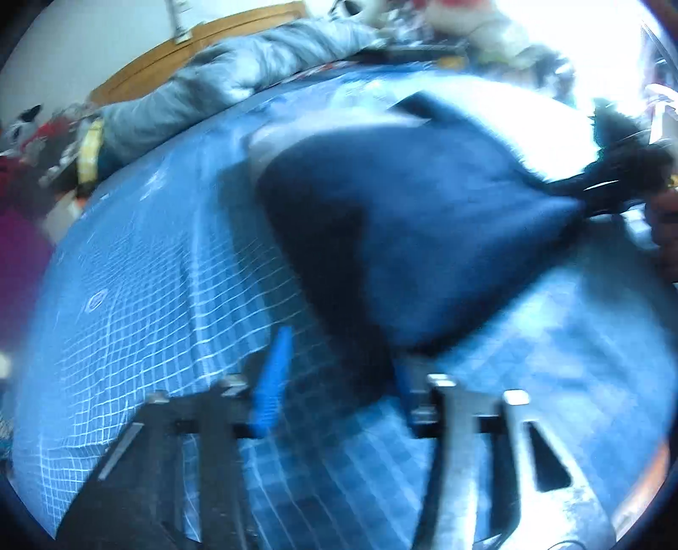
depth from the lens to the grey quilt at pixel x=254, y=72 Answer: 78.4 centimetres
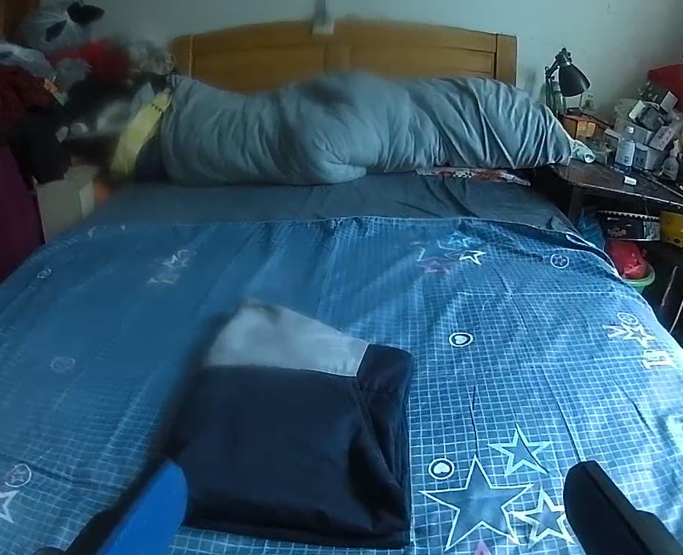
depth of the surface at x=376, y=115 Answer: 126.9 centimetres
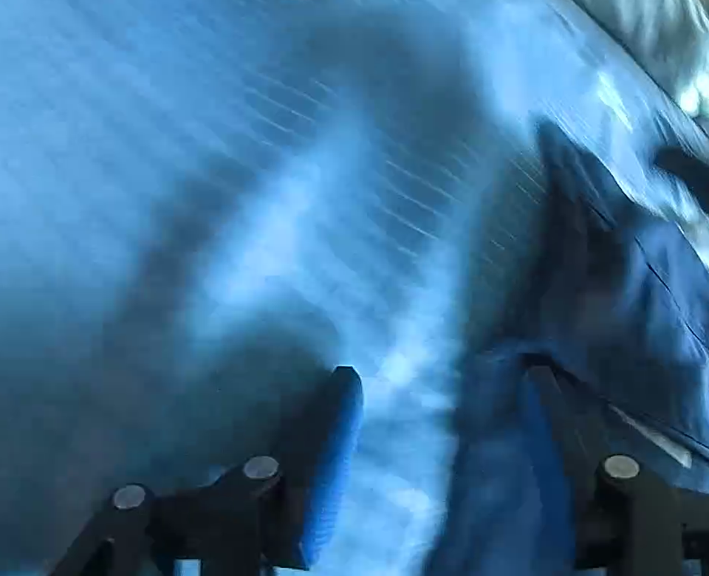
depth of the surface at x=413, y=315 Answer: 14.1 centimetres
